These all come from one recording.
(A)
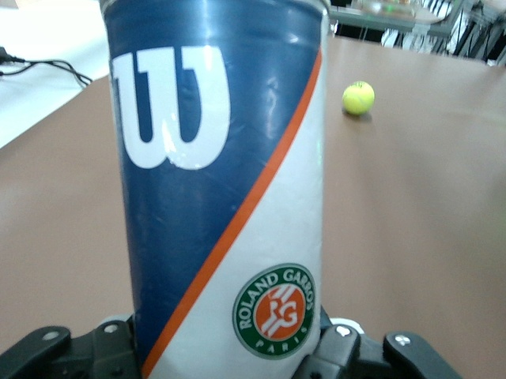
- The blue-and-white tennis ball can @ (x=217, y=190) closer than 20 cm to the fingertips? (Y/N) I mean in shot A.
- Y
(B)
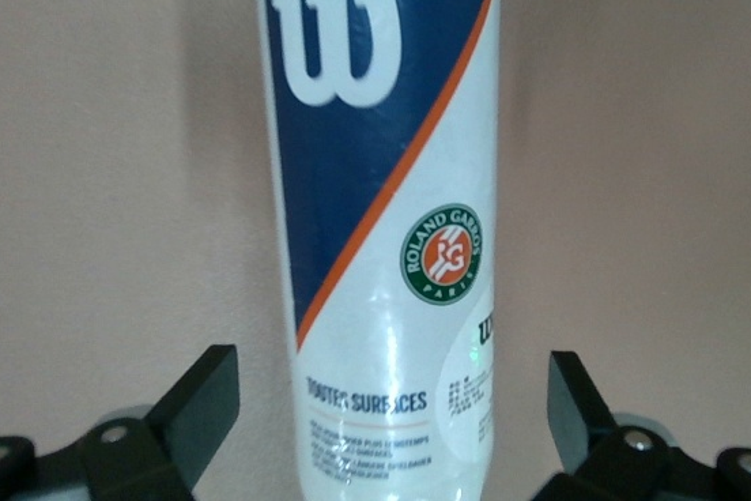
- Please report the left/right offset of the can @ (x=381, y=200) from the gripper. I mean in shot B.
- left: 0.2 cm
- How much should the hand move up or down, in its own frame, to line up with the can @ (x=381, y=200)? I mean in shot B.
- up: 5.8 cm
